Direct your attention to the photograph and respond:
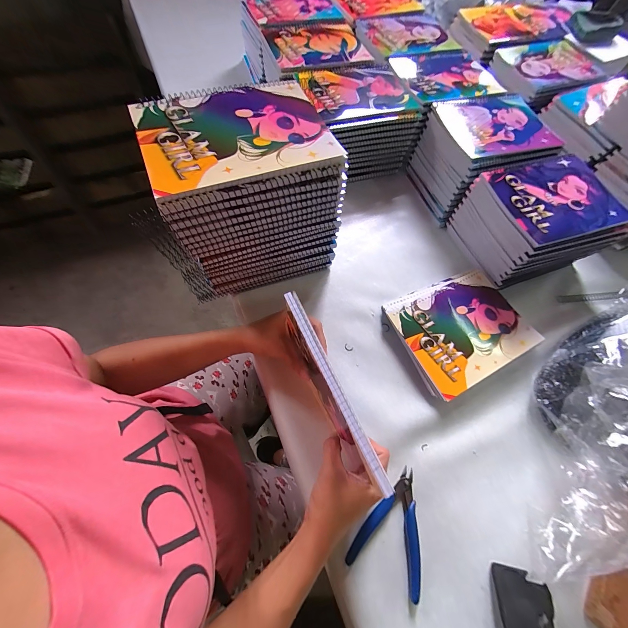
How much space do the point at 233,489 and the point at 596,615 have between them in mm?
448

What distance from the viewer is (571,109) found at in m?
0.526

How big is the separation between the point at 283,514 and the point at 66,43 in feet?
4.745

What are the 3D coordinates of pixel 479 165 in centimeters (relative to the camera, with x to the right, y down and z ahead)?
(27.3, -24.6, 44.6)

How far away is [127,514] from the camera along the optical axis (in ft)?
0.651

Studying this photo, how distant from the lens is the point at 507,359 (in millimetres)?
398

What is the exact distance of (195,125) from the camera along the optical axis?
0.942ft

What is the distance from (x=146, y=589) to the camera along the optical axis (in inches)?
7.06

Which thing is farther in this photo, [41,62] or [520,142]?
[41,62]

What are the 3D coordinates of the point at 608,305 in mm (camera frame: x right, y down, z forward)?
(499, -14, 456)

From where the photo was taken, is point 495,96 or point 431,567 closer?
point 431,567

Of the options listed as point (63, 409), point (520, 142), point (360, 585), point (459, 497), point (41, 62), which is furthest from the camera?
point (41, 62)

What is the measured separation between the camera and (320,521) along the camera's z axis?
0.272m

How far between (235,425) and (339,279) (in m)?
0.350

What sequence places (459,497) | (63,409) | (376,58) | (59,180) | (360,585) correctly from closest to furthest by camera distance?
(63,409) → (360,585) → (459,497) → (376,58) → (59,180)

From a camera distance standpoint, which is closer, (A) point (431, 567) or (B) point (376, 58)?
(A) point (431, 567)

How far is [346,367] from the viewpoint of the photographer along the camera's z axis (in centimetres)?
40.1

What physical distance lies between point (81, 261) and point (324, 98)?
138.4 cm

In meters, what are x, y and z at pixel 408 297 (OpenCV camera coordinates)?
(0.154, -0.027, 0.440)

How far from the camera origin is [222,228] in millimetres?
298

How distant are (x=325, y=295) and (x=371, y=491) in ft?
0.905

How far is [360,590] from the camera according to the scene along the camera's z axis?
296mm

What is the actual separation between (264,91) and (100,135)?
121.4 centimetres
